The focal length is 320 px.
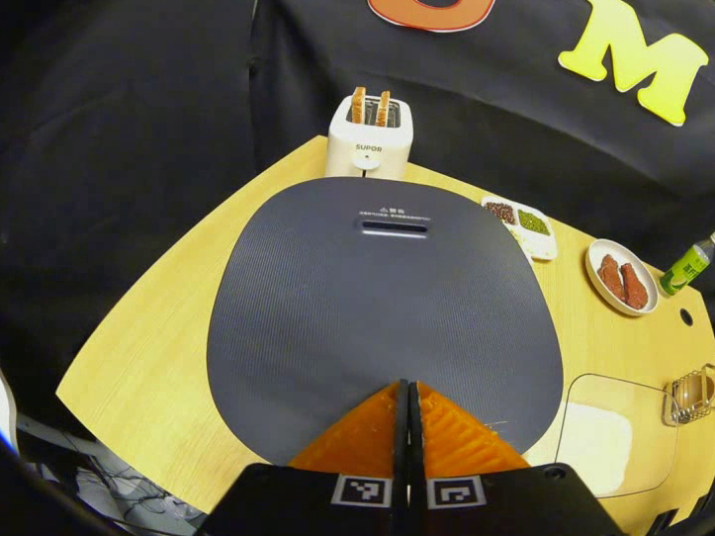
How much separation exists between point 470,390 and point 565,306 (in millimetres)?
364

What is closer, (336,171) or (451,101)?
(336,171)

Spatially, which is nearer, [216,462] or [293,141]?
[216,462]

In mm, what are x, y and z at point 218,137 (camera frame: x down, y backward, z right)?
(-364, -689, -373)

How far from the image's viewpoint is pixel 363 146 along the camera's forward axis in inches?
14.81

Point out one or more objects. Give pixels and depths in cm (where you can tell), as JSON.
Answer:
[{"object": "green bottle", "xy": [689, 265], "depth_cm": 35.1}, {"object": "holder", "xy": [692, 394]}, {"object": "white toaster", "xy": [369, 134], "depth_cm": 37.6}]

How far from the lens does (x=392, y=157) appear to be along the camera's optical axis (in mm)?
388

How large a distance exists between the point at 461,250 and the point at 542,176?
57.9cm

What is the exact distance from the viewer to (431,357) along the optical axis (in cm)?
14.9

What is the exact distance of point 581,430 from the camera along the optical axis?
259 millimetres

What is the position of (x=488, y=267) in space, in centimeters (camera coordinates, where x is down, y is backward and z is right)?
(0.0, -18.2, 8.0)

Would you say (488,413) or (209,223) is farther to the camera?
(209,223)

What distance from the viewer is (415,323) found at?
16.0 cm

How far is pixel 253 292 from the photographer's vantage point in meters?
0.163

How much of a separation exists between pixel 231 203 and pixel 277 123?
390mm

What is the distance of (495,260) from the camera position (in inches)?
7.30

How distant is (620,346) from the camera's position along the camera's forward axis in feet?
1.128

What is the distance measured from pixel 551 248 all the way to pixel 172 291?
589mm
